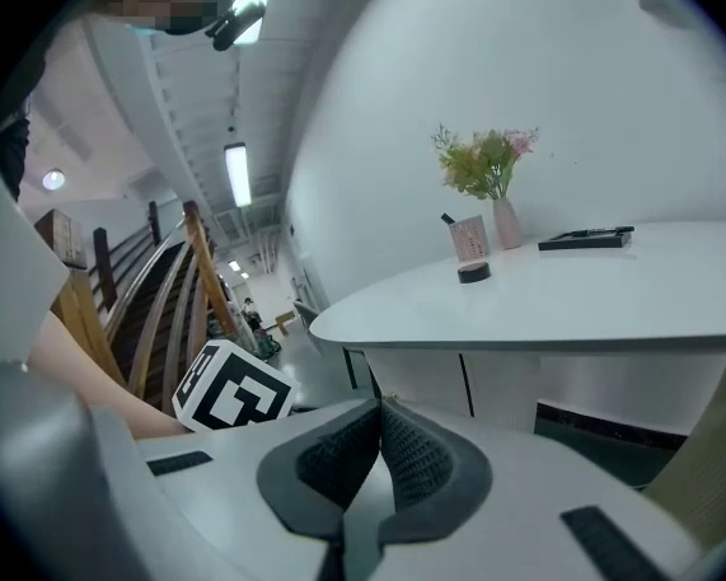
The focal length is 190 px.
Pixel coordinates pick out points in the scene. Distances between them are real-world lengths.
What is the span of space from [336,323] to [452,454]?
0.954 feet

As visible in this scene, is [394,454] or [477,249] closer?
[394,454]

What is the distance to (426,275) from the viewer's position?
472 mm

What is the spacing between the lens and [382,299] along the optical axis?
0.384 meters

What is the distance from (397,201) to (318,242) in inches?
56.44

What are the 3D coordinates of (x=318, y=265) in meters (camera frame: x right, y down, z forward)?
(-0.583, -0.334, 2.498)

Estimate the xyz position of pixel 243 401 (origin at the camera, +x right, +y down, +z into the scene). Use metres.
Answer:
(-0.082, 0.073, 0.108)

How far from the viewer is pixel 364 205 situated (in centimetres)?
115.1

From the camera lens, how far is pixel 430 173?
68.1 centimetres

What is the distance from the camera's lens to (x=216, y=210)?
2609 millimetres

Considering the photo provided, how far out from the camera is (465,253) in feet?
1.438

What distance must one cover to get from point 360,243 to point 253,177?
2.369m

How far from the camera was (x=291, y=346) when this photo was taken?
3363 mm

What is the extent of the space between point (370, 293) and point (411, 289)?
0.555ft

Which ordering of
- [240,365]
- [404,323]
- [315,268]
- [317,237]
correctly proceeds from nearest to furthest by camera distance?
1. [240,365]
2. [404,323]
3. [317,237]
4. [315,268]

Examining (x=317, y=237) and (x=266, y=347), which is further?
(x=266, y=347)

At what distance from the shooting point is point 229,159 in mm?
1523

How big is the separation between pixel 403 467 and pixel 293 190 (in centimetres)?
283.8

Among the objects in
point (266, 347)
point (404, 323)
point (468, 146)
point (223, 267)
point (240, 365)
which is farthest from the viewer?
point (223, 267)

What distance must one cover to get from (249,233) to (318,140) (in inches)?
122.14

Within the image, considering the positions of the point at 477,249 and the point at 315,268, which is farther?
the point at 315,268

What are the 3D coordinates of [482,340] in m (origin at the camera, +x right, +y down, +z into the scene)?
(0.087, 0.036, 0.122)

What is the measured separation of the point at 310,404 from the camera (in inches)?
55.47
